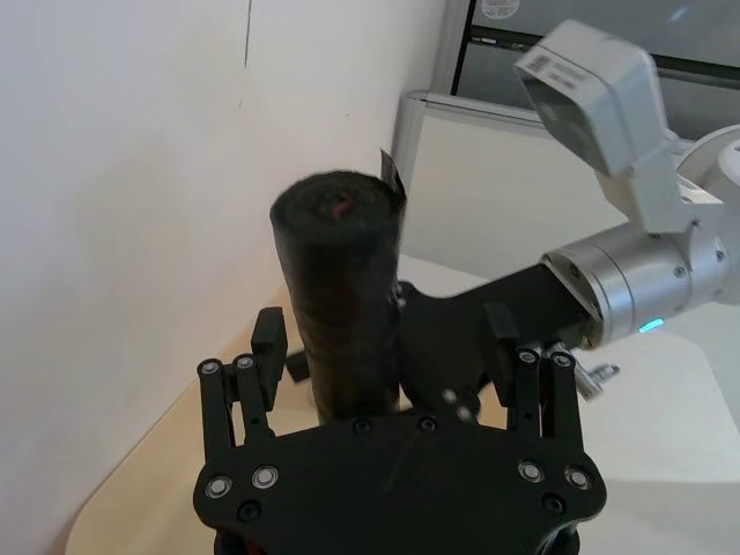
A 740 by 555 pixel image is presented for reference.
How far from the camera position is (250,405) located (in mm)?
140

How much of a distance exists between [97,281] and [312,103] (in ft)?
0.897

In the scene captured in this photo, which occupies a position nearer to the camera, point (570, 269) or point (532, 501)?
point (532, 501)

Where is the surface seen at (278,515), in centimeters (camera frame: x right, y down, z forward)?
(-1.9, 5.1, 9.7)

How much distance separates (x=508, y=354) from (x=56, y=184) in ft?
0.639

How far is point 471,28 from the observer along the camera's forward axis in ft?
3.243

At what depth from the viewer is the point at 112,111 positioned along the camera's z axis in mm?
209

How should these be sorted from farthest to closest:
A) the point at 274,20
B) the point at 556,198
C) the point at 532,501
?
the point at 556,198, the point at 274,20, the point at 532,501

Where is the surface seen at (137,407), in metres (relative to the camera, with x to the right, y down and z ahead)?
(-0.151, 0.084, 0.295)

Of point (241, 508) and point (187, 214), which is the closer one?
point (241, 508)

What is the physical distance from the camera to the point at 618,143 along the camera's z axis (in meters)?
0.158

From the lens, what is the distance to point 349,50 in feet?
1.598

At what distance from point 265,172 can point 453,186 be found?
20.76 inches

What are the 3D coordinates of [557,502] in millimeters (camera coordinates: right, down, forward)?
(41, 49, 99)

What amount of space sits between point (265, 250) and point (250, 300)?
0.157 feet

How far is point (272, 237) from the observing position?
430mm

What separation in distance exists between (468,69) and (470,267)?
0.479 meters

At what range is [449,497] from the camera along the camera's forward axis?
9.8 centimetres

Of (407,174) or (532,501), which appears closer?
(532,501)

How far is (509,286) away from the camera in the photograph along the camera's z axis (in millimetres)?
232

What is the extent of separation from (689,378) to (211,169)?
2.108 feet

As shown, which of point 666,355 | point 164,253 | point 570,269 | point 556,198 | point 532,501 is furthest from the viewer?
point 556,198

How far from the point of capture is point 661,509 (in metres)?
0.414
